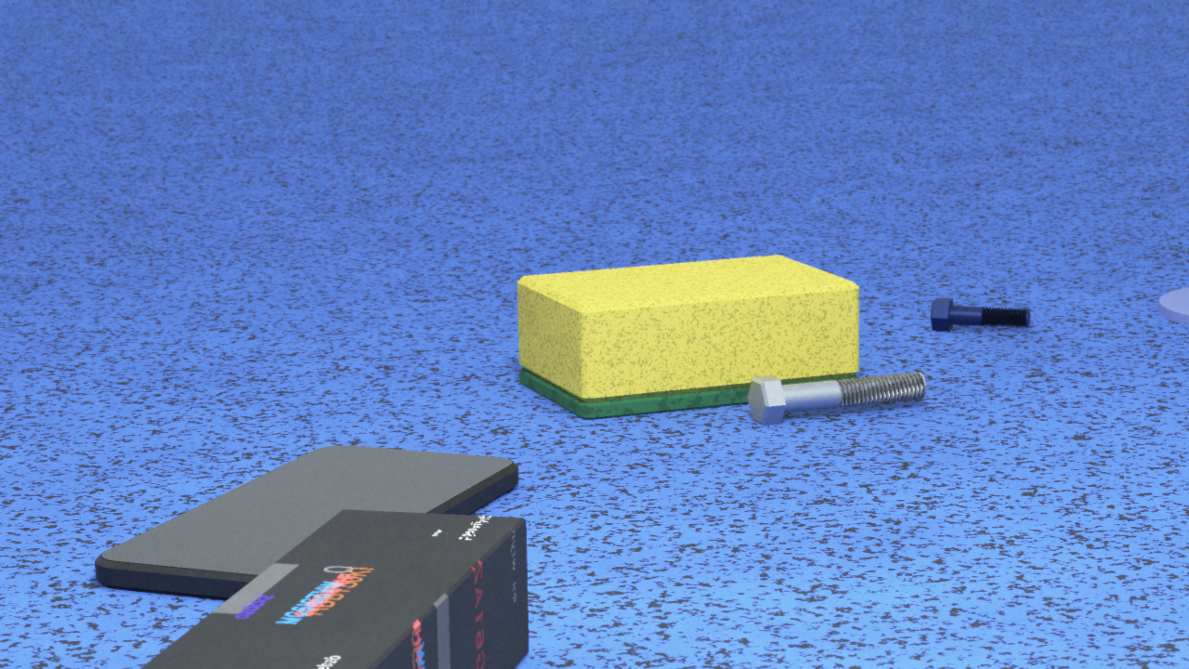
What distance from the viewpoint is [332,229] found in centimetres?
144.9

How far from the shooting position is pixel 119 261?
1.36 metres

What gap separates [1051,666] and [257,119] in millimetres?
1235

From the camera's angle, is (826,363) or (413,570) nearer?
(413,570)

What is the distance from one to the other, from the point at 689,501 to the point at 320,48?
1.51 metres

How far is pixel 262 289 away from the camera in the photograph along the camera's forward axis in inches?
50.61

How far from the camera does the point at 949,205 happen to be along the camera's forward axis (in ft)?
4.89

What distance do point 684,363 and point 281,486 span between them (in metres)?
0.18

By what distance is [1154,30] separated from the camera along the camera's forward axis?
2.40m

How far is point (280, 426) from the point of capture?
3.344ft

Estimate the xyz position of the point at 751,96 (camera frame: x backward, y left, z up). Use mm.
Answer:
(-1986, -107, 163)

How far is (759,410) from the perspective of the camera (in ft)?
3.30

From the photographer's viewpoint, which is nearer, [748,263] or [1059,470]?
[1059,470]

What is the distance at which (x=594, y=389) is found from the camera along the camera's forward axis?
101.7 cm

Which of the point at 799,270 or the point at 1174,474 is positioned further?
the point at 799,270

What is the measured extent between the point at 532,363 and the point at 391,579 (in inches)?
14.82

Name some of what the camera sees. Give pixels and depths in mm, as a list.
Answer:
- sponge (683, 334): 1026 mm
- phone (291, 511): 870 mm

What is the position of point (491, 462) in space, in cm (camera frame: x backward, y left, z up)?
(-92.6, 3.3, -4.1)
